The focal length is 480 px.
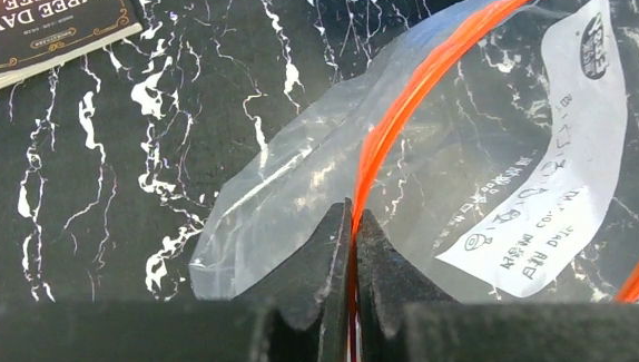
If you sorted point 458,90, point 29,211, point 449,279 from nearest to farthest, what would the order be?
point 449,279, point 458,90, point 29,211

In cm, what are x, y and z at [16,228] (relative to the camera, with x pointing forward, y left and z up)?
(40.7, 24.2, -3.8)

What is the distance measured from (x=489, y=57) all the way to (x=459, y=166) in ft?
0.31

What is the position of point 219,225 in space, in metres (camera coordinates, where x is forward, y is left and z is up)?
(0.384, 0.076, -0.034)

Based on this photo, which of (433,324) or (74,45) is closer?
(433,324)

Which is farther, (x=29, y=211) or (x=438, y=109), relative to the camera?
(x=29, y=211)

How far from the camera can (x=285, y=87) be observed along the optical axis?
1.377 ft

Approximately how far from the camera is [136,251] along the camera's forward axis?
396 millimetres

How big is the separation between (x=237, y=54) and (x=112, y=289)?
219mm

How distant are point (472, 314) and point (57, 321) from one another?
0.03 metres

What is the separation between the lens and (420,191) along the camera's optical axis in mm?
378

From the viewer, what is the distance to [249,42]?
0.43 meters

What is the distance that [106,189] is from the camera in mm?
410

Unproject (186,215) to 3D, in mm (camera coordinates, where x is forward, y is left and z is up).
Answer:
(400, 106, -27)

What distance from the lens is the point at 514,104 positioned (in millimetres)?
380

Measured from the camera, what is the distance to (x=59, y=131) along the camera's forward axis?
424 mm

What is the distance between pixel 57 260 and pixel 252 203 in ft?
0.53

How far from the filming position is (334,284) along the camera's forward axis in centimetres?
8.9

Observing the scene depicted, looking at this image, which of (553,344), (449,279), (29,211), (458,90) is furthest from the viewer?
(29,211)

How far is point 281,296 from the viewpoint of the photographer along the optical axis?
0.08m

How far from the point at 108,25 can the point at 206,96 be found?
0.11m

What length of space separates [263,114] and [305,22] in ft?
0.31

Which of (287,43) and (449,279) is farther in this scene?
(287,43)
